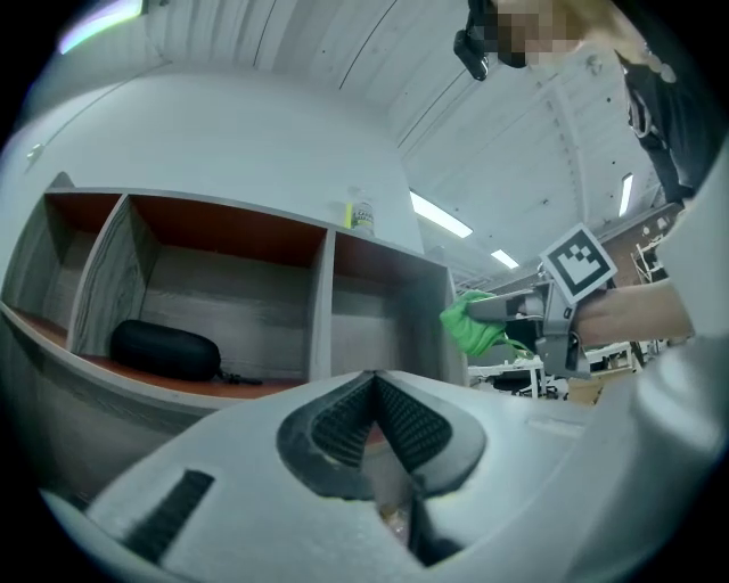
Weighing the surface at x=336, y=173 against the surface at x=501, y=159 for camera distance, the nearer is the surface at x=336, y=173.
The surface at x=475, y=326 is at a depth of 22 centimetres.
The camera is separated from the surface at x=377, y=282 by 41 centimetres.
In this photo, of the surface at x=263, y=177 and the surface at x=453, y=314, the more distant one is the surface at x=263, y=177.
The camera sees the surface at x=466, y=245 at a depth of 285 centimetres.
